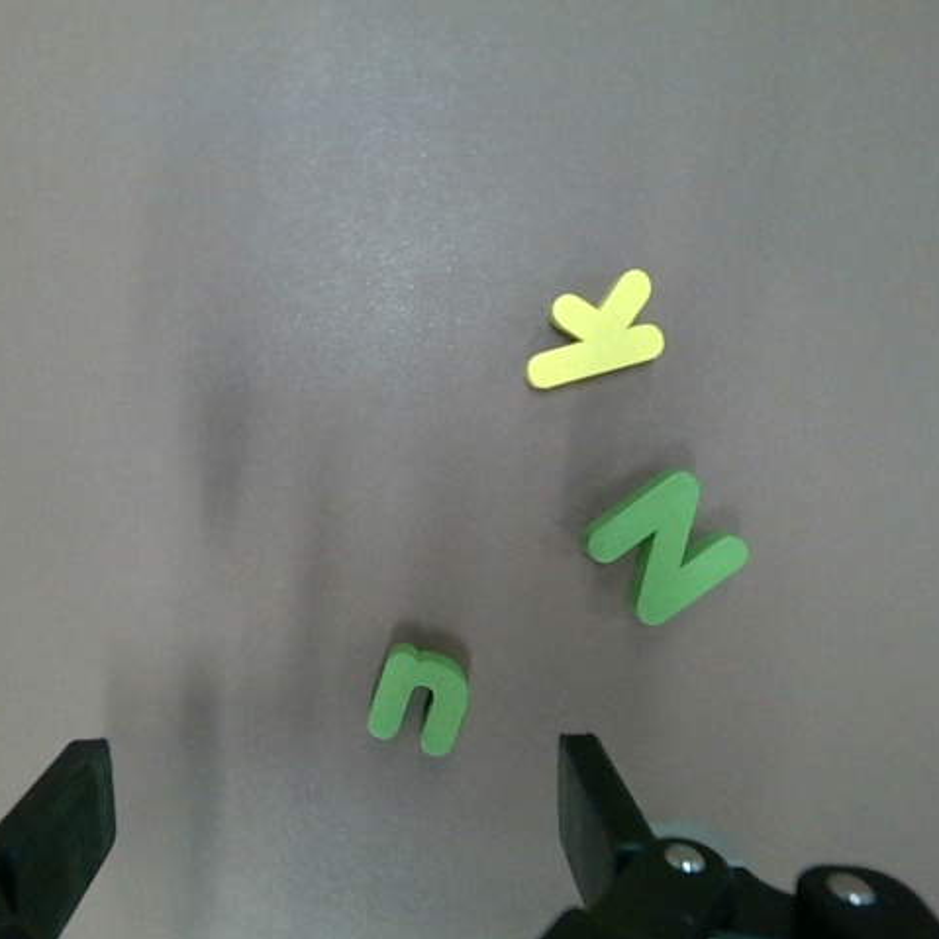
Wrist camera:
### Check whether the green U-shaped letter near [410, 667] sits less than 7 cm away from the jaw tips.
Yes.

